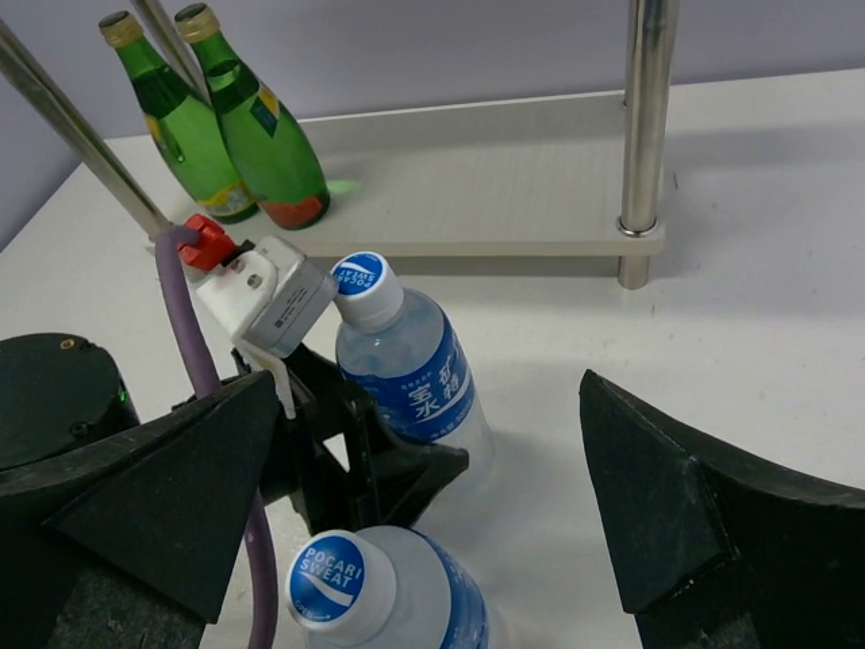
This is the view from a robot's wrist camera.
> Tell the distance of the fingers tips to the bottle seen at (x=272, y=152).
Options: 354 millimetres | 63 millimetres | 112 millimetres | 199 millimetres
354 millimetres
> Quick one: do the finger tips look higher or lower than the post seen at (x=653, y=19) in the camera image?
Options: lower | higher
lower
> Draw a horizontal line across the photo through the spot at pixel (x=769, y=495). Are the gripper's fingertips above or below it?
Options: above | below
above
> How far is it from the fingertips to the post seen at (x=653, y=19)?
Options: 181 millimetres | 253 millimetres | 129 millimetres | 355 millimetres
253 millimetres
